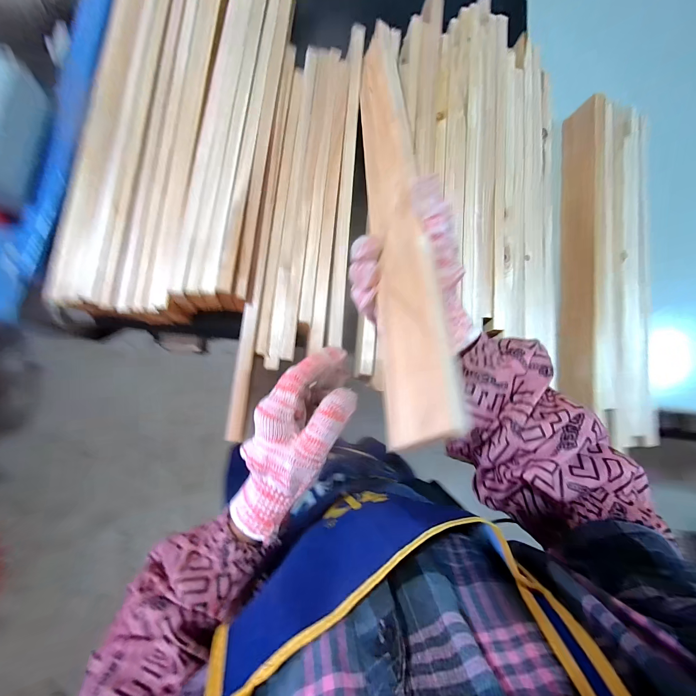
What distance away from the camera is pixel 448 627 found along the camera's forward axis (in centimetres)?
15.8

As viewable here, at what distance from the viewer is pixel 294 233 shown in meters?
0.377

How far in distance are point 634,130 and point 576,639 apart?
0.653m

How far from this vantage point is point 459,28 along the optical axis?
465mm

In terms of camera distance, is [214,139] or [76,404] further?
[76,404]

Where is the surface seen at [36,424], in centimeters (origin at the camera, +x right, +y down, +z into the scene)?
(-112.1, 27.5, 110.8)

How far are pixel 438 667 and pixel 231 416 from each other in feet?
0.844

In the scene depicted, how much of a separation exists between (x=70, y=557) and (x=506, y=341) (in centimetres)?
171.6

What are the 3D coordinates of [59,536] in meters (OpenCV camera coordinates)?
(-1.090, 0.713, 1.164)

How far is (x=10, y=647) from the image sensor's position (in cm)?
106.9

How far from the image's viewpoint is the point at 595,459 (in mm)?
253

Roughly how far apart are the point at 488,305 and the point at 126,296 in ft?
1.422

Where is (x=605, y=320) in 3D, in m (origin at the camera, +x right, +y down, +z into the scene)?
(0.348, -0.037, 0.416)

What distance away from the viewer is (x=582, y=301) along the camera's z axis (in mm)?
436

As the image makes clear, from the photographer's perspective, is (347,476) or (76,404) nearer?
(347,476)

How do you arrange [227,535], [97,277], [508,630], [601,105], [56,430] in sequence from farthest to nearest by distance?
[56,430]
[601,105]
[97,277]
[227,535]
[508,630]

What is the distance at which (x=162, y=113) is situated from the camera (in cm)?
37.5

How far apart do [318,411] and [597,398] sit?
0.383m

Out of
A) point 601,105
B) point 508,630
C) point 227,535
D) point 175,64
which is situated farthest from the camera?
point 601,105

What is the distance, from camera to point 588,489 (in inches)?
9.30

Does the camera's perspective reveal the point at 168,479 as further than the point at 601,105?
Yes

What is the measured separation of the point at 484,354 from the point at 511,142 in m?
0.379

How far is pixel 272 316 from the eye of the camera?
0.357 m
